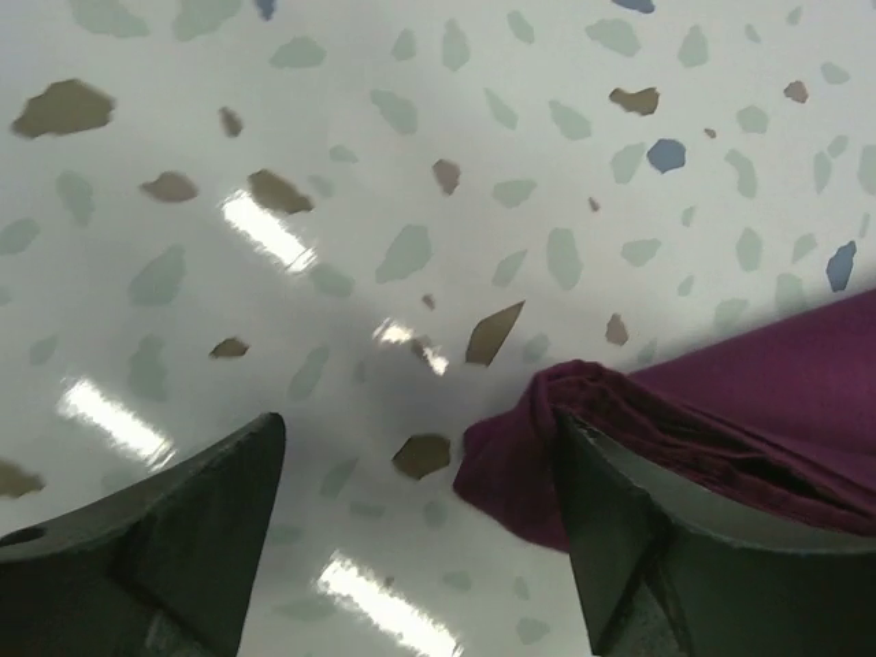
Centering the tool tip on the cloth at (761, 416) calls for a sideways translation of 119 mm right.
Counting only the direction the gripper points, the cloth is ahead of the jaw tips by 21 mm.
